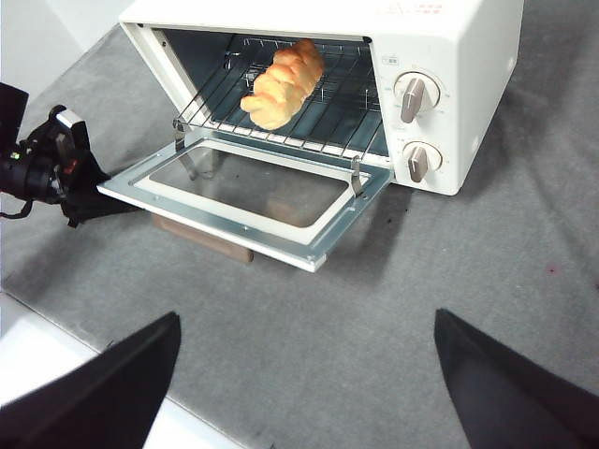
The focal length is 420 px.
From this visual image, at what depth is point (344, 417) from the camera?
35.8cm

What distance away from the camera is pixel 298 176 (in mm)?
530

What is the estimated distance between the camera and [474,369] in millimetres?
97

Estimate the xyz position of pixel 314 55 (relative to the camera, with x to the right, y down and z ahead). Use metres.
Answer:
(0.008, -0.183, 0.460)

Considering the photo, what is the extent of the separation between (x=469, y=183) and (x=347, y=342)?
0.708 ft

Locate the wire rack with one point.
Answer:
(320,120)

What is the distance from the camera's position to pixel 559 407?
7.3 cm

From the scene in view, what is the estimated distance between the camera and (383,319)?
1.302 ft

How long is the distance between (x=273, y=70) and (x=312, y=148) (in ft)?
0.31

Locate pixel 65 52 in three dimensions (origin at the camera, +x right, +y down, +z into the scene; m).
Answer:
(-0.786, -0.554, 1.375)

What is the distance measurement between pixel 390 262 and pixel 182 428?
252mm

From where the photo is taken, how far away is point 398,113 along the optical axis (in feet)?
1.19

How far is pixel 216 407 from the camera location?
1.282 ft

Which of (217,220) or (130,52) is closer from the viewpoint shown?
(217,220)

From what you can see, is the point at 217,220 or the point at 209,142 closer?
the point at 217,220

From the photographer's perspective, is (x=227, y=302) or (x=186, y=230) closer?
(x=227, y=302)

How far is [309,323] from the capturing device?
1.359 feet

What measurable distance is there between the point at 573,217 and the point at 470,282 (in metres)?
0.12
